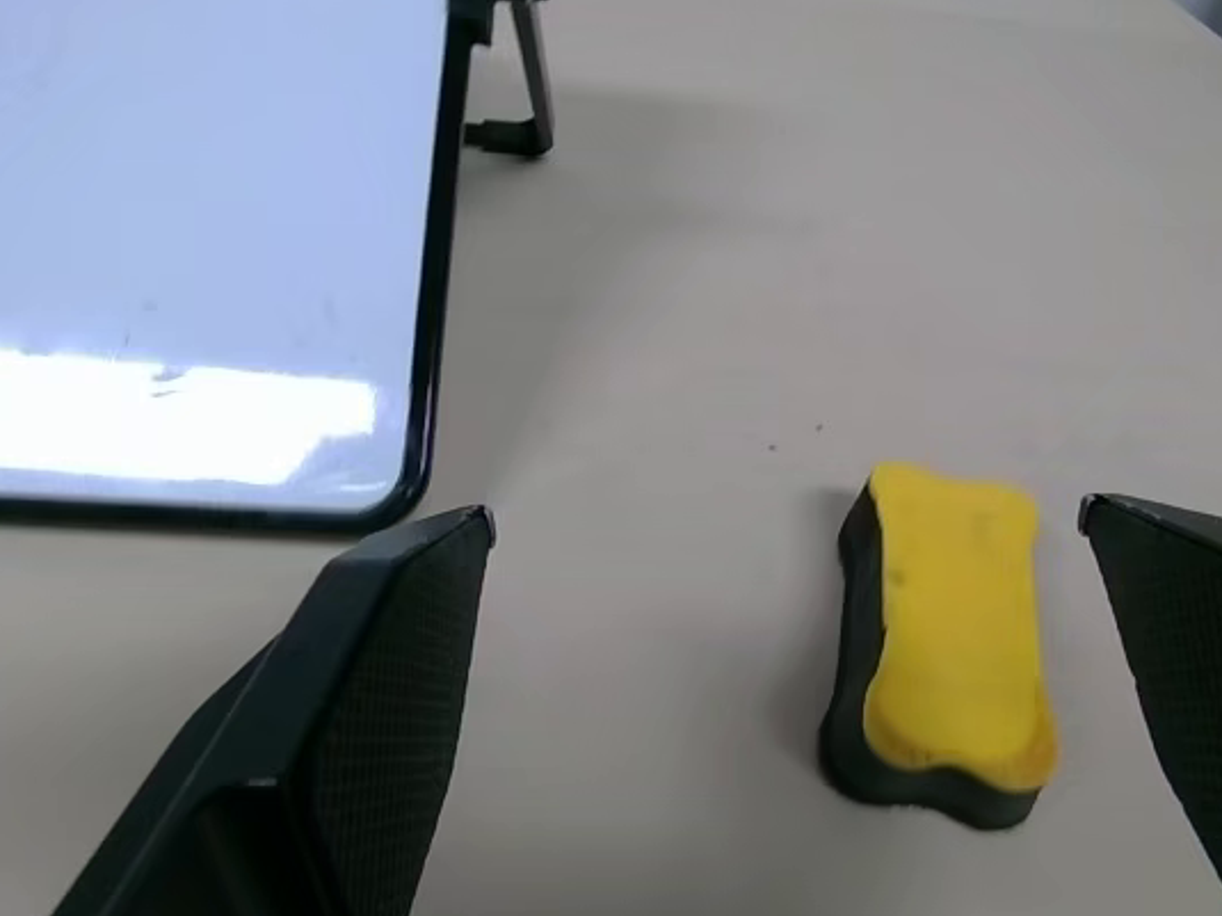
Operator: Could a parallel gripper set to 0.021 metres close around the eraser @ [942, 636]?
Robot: no
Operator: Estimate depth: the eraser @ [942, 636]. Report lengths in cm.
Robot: 16.2 centimetres
